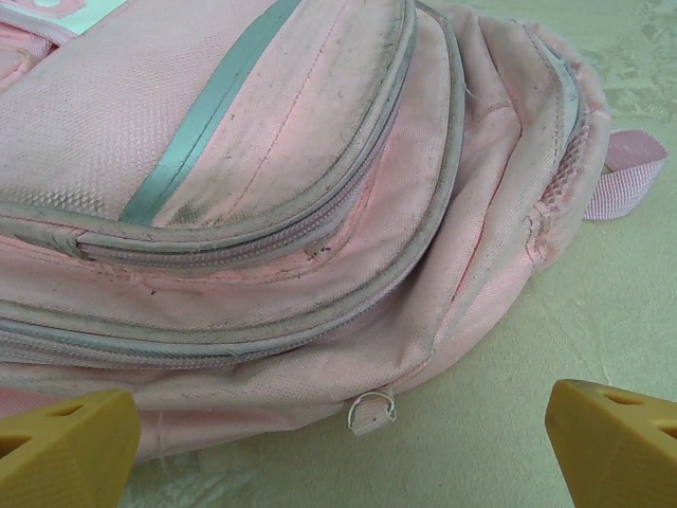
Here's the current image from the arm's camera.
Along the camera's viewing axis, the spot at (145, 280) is 0.12 m out.
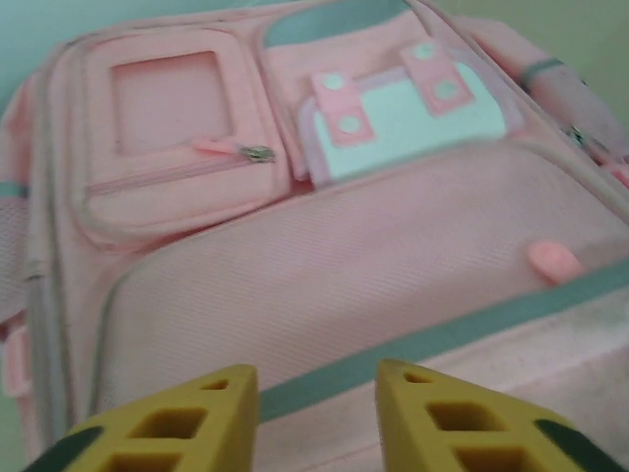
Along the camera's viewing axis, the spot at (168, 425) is 0.07 m out.
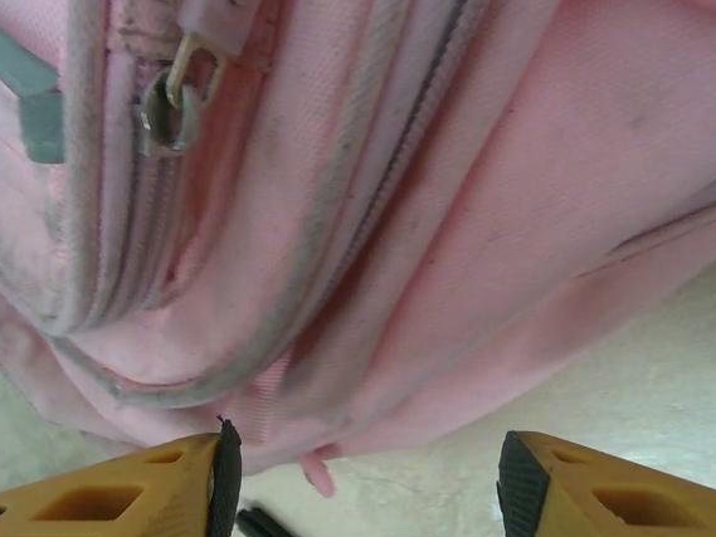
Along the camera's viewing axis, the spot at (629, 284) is 0.10 m out.
